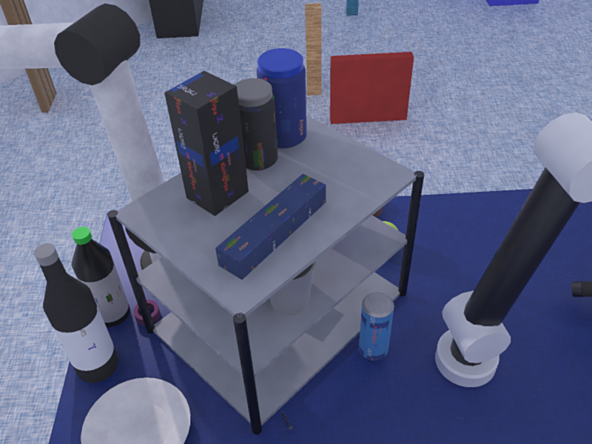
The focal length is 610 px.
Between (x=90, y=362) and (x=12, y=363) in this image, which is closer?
(x=90, y=362)

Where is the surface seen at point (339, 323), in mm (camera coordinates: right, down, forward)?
(81, 189, 1139)

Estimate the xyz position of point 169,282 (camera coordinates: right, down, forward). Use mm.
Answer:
(-215, 102, 1030)

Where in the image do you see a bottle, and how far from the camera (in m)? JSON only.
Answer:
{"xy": [100, 277], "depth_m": 1.065}

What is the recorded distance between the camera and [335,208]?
93.2cm

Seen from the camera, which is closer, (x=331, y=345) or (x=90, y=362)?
(x=90, y=362)

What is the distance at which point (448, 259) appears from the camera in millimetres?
1256

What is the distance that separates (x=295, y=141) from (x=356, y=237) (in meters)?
0.205

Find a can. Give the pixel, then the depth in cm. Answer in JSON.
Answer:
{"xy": [375, 325], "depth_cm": 101.2}

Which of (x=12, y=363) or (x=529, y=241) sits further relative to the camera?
(x=12, y=363)

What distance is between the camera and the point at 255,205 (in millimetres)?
942

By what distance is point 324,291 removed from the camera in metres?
1.004

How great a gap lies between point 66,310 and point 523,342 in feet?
2.590

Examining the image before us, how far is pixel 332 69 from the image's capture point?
2.769 meters

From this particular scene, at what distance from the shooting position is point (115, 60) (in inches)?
35.52

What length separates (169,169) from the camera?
276.9cm

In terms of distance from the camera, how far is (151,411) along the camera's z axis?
3.366 ft

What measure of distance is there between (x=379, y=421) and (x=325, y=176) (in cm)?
41.3

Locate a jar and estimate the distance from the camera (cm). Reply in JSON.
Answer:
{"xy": [257, 123], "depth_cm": 93.2}

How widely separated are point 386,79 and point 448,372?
79.07 inches
